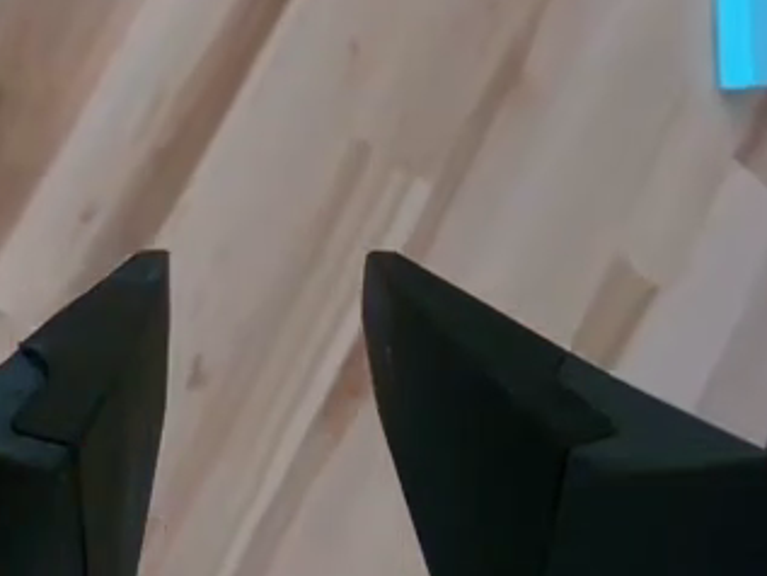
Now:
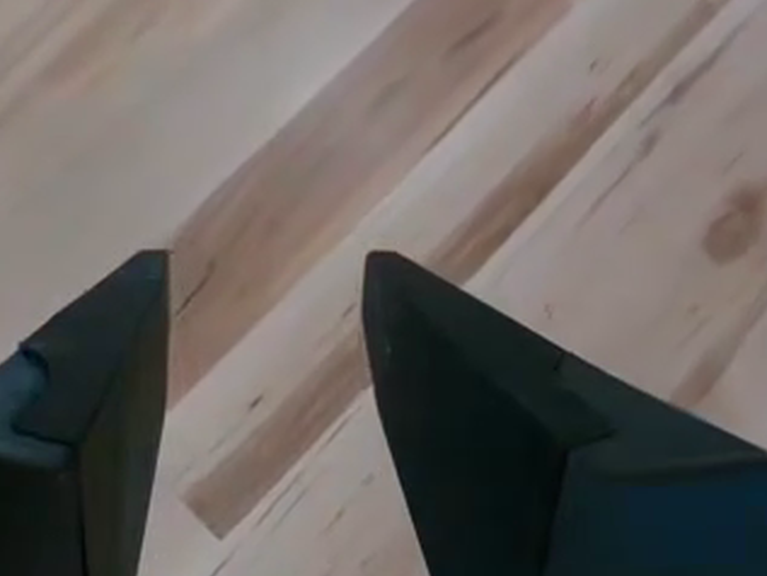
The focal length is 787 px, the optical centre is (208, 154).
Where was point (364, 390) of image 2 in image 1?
[192, 175]
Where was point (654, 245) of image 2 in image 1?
out of view
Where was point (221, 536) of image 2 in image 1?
hidden
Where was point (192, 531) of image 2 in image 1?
hidden
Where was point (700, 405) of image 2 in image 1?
[510, 98]
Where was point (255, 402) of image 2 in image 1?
[86, 219]
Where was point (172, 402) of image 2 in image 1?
[1, 244]
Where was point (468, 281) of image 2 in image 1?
[269, 40]
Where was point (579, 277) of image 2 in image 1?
[376, 6]
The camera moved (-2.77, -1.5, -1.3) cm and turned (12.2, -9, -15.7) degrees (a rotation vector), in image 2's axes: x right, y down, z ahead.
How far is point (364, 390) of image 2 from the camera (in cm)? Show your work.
Same point in image 1: (192, 175)
Lens distortion: small
Corrected for the turn = (192, 175) rotated by (-12.2, 9, 15.7) degrees = (288, 357)
Parallax in x = 288 - 364 = -76 px
Pixels from centre = 288 - 208 = 80 px
Depth = (focal length × move right - pixels from centre × move ahead) / parallax = (787 × (-2.77) - 80 × (-1.3)) / (-76) = (-2179.99 - (-104)) / (-76) = -2075.99 / (-76) = 27.3 cm
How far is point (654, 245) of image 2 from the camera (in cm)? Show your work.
Same point in image 1: out of view, so can't triangulate
Depth ≈ 29.5 cm
